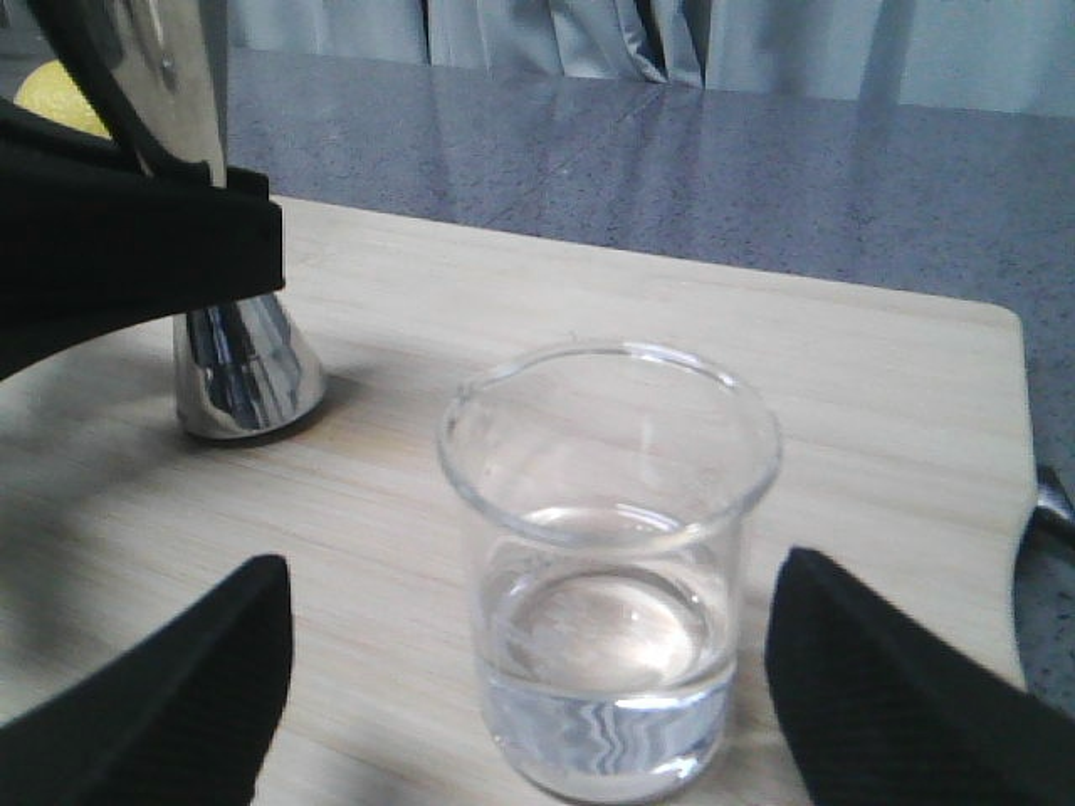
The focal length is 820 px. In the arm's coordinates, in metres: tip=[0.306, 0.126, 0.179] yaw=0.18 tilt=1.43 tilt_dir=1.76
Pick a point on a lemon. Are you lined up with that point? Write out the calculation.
Lemon: at (46, 93)
Going straight down, the gripper lands at: (560, 733)
Offset right in the picture ≈ -0.175 m
Offset up in the picture ≈ 0.230 m
Picture right, in the arm's axes = (cos(yaw), sin(yaw)) = (cos(0.18), sin(0.18)) = (0.984, 0.179)
Picture up, in the arm's axes = (-sin(yaw), cos(yaw)) = (-0.179, 0.984)
Move = offset right × picture right + offset up × picture up = -0.175 × (0.984, 0.179) + 0.230 × (-0.179, 0.984) = (-0.213, 0.195) m
Goal = tip + move = (0.306, 0.126) + (-0.213, 0.195) = (0.093, 0.321) m
Length of the move = √((-0.213)² + 0.195²) = 0.289 m
Lined up (within 0.02 m)? 0.289 ≥ 0.02, so no
